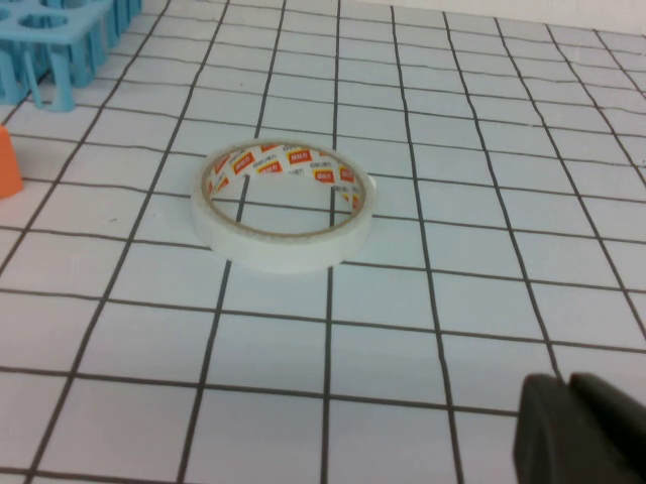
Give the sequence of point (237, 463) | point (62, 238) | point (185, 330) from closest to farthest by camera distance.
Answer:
point (237, 463), point (185, 330), point (62, 238)

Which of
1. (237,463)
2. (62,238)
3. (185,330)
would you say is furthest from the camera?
(62,238)

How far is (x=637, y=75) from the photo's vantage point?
1.547 feet

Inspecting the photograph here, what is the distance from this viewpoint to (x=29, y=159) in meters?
0.32

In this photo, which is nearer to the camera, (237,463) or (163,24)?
(237,463)

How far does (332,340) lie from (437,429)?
0.171ft

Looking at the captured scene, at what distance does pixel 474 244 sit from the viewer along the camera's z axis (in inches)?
11.68

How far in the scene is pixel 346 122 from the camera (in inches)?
14.74

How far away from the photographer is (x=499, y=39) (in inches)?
19.51

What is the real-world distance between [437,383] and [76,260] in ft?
0.52

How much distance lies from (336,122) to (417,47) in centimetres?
13.9

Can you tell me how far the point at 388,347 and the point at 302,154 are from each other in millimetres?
119

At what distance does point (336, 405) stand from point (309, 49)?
1.002 ft

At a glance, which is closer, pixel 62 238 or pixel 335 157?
pixel 62 238

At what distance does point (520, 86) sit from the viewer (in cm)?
43.5

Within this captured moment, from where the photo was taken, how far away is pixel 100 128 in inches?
13.54

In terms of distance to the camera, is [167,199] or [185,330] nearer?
[185,330]

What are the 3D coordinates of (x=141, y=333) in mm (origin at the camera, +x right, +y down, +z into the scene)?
(-67, 33, 236)

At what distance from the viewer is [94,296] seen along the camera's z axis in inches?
9.77

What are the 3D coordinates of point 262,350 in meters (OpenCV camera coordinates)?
(-0.020, 0.039, 0.235)

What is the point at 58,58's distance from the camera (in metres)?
0.34

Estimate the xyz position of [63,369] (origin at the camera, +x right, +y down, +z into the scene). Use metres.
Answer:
(-0.090, 0.044, 0.221)

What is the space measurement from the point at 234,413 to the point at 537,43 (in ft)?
1.37
